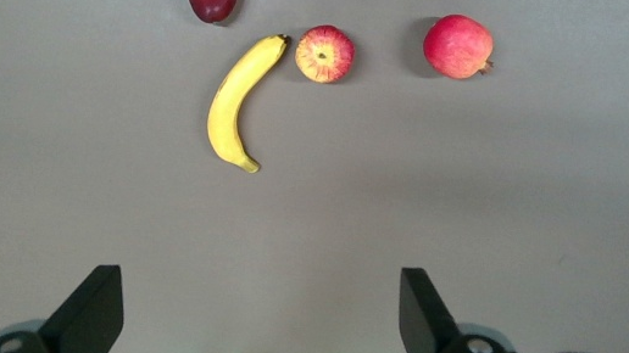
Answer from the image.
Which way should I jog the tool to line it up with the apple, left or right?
right
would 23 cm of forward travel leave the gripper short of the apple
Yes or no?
Yes.
